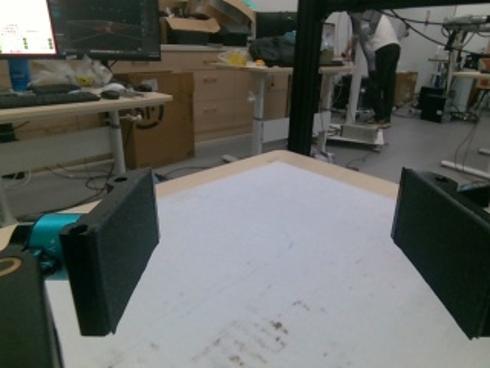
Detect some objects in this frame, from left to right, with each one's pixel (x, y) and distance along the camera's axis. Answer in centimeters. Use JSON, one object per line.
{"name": "blue cup", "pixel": [20, 77], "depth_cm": 145.3}
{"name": "computer monitor", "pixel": [97, 29], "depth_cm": 156.7}
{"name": "cardboard box", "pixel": [164, 137], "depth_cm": 244.8}
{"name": "cardboard box", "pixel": [173, 29], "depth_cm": 266.6}
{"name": "white desk", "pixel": [264, 131], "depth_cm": 227.9}
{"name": "black bag", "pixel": [276, 51], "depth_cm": 220.9}
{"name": "cardboard box", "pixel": [406, 82], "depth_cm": 458.3}

